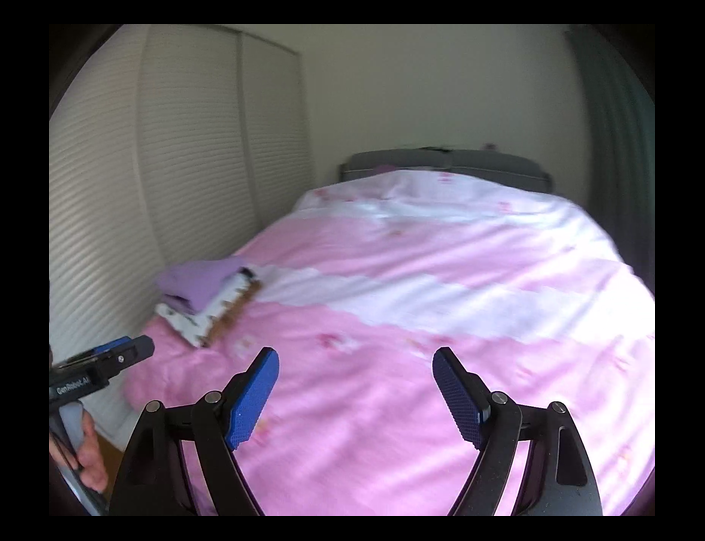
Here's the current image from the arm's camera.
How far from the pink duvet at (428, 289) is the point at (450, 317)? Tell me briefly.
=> Estimated: 77 mm.
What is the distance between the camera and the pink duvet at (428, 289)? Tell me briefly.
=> I'd estimate 467 mm.
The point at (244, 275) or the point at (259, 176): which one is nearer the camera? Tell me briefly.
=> The point at (244, 275) is nearer.
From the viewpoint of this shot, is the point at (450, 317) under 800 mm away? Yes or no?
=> yes
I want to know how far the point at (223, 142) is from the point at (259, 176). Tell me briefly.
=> Around 447 mm.
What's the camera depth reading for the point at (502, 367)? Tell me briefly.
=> Looks like 318 mm.
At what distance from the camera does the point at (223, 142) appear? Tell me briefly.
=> About 1166 mm.
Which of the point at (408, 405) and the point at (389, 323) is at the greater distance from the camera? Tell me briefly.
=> The more distant is the point at (389, 323).
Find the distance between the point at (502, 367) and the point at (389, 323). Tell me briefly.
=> I'd say 228 mm.
